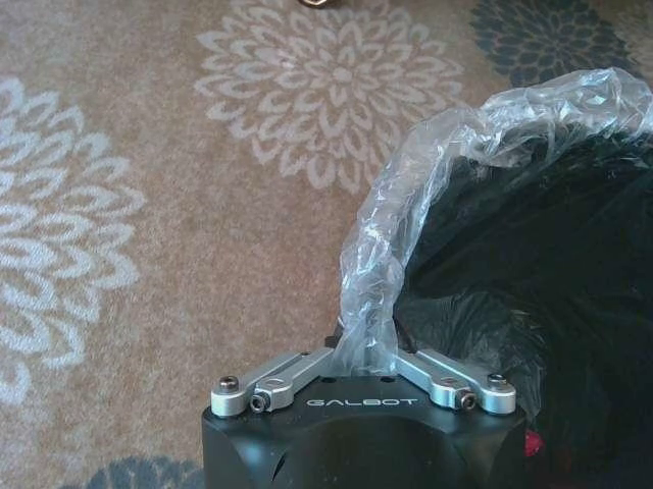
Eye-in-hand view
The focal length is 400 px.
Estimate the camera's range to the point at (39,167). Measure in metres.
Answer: It's about 0.495 metres away.
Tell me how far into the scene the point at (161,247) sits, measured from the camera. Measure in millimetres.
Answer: It's roughly 489 millimetres from the lens.
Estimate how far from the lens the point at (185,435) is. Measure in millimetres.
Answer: 417 millimetres.
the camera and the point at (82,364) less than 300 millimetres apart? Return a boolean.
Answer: False
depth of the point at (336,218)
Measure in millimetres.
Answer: About 554 millimetres from the camera.
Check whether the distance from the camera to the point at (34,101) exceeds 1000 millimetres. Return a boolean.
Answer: False
